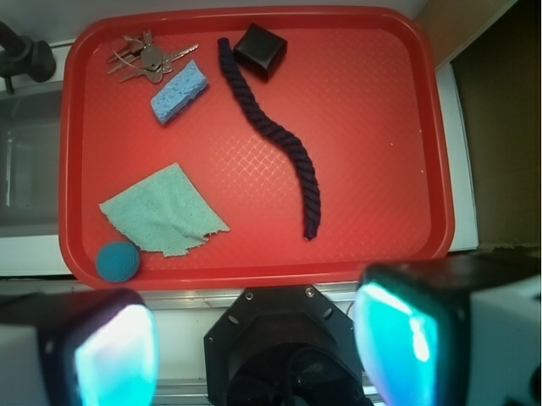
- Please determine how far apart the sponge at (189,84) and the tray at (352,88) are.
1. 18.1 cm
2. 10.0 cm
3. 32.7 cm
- 1
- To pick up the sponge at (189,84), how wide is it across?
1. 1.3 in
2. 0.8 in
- 1
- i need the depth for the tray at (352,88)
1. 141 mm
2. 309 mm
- 2
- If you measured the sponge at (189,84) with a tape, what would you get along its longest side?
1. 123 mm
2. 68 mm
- 2
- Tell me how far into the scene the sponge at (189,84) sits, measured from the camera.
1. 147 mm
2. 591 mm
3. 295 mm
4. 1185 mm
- 3
